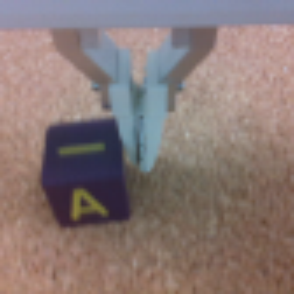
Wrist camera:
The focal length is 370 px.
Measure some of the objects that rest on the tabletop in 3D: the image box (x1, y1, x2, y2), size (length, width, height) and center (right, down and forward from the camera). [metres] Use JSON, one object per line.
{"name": "dark purple cube", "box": [42, 119, 130, 228], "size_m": [0.035, 0.035, 0.036], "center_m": [-0.027, 0.014, 0.175]}

